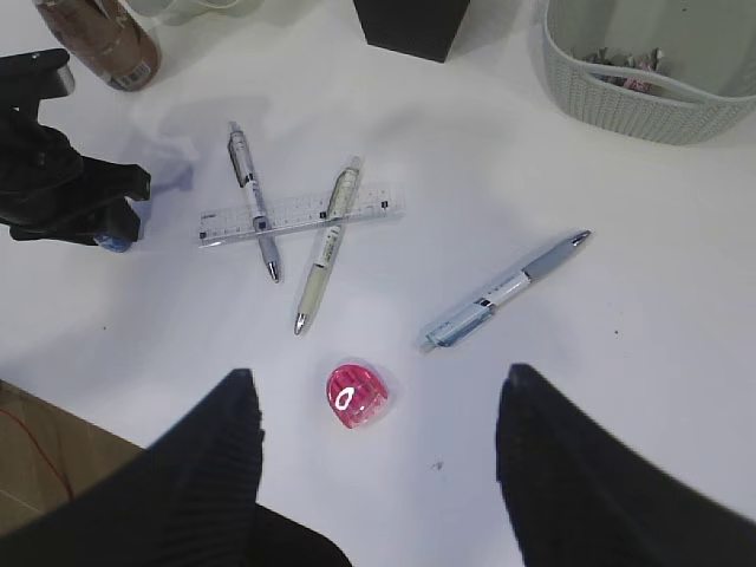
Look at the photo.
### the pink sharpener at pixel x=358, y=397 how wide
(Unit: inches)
1.6 in

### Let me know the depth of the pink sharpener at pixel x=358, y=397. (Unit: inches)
15.9 in

